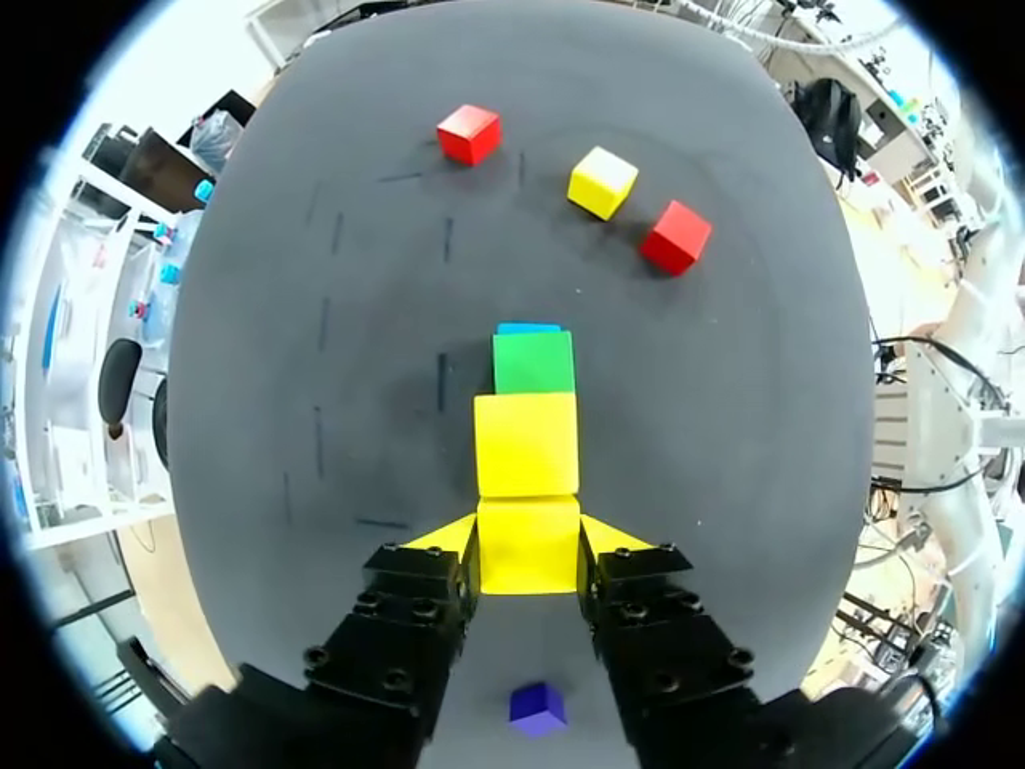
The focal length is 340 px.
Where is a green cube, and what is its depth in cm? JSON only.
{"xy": [532, 361], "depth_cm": 12.8}
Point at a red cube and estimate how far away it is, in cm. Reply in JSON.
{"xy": [471, 132], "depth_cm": 16.5}
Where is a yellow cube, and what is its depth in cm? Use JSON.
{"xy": [602, 177], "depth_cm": 16.2}
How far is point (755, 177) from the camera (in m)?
0.199
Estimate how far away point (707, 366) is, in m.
0.189
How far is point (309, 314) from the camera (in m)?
0.188
